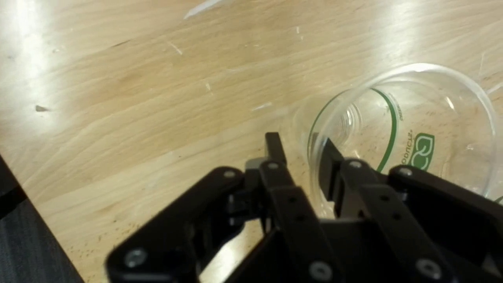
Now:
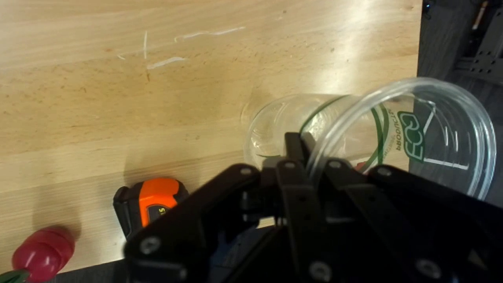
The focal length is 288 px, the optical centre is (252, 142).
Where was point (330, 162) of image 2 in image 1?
on the gripper
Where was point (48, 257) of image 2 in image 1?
out of view
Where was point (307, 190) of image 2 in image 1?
on the gripper
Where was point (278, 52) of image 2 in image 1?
out of view
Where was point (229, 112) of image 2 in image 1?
out of view
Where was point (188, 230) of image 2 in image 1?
on the gripper
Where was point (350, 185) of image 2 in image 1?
on the gripper
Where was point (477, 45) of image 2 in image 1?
out of view
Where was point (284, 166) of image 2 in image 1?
on the gripper
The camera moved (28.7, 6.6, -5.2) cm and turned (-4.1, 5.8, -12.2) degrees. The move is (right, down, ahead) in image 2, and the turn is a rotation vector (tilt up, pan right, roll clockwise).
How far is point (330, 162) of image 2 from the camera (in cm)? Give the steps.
Match in image 1: it moves with the camera, so can't triangulate
Depth ≈ 13.0 cm
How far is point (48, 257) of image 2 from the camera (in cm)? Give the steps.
Match in image 1: out of view, so can't triangulate
Depth ≈ 30.4 cm
